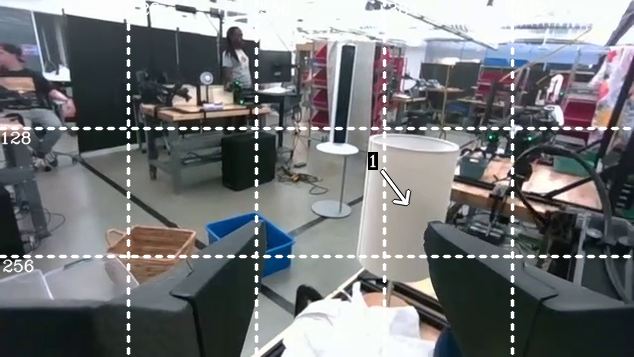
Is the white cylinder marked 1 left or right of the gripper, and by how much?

right: 5.2 inches

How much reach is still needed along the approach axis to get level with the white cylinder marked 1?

roughly 15.4 inches

